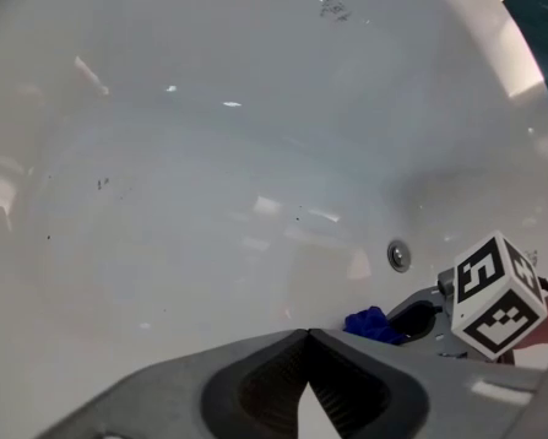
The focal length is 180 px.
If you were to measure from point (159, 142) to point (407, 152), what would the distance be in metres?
0.46

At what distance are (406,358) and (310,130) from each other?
360mm

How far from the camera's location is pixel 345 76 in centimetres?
25.6

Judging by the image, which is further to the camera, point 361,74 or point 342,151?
point 342,151

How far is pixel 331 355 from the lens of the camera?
72 mm

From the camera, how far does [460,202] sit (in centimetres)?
28.2

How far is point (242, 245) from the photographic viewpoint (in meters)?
0.26

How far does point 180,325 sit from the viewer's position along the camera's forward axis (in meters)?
0.21

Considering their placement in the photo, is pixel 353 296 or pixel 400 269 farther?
pixel 400 269

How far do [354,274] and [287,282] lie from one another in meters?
0.12

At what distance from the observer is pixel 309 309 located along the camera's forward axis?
0.822 ft

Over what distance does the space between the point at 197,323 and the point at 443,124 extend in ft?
1.72

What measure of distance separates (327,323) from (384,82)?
0.41 meters

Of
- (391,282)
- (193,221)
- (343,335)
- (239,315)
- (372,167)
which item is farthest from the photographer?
(372,167)

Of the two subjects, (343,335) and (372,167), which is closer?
(343,335)

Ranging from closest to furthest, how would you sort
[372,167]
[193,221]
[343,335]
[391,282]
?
[343,335]
[193,221]
[391,282]
[372,167]

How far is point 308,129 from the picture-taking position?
1.082 ft

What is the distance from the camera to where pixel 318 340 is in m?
0.09

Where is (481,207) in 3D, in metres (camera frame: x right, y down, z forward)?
(0.431, -0.041, 0.246)

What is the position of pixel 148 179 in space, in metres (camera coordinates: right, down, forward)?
(-0.190, -0.063, 0.264)

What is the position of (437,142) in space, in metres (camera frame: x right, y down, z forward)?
(0.317, -0.168, 0.275)

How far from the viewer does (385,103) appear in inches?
10.50

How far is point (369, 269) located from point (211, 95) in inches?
16.86
